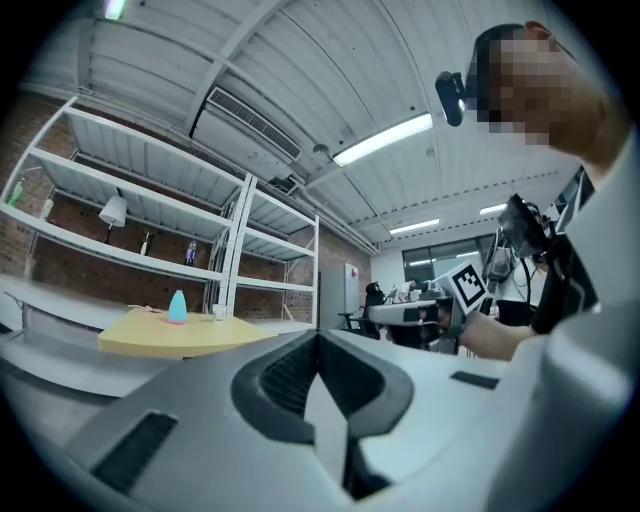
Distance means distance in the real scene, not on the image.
Straight-line distance, pixel column 336, row 203 to pixel column 317, row 141: 1.53 meters.
Pixel column 381, row 275 has a depth from the camera of 4.81 meters.
The straight-line distance between pixel column 436, row 190 and pixel column 440, row 260 is 2.47 meters.
A straight line from pixel column 342, row 258 to pixel column 237, row 312 would be 2.65 meters long.
The image puts pixel column 440, row 260 at a depth of 3.87 meters.
Of pixel column 317, row 141 and pixel column 336, row 203, the more distant from the viewpoint is pixel column 336, row 203.
